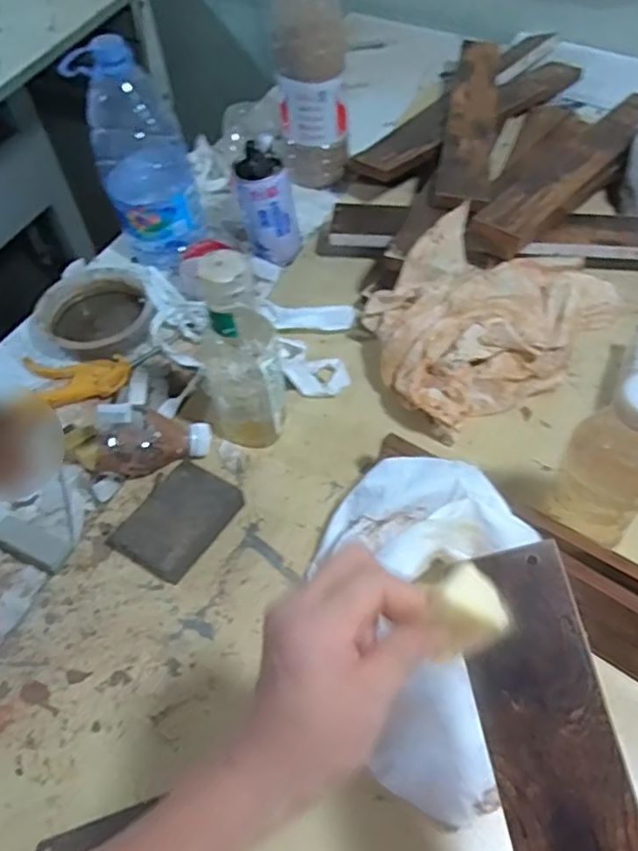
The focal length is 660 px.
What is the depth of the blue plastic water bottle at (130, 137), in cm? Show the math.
Opposite edges: (94, 37), (179, 259)
True size ~ 27.1 cm
Size in the image = sqrt((179 - 94)**2 + (259 - 37)**2) = 238 px
Distance = focal length * true size / size in the image = 660 * 27.1 / 238 = 75.2 cm
